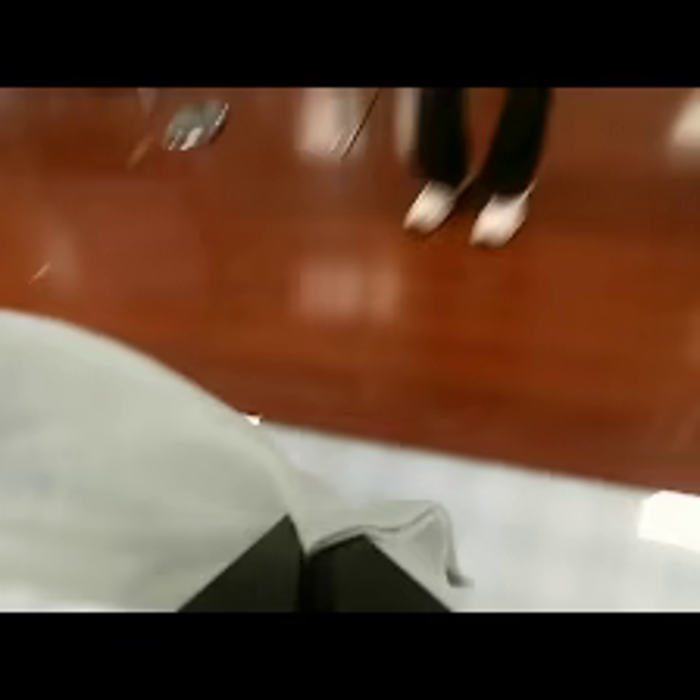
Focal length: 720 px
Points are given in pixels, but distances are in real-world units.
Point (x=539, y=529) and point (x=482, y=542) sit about 60 mm from each other.
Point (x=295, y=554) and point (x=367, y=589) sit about 24 mm from each other.
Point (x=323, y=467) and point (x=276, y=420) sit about 107 mm from each other.
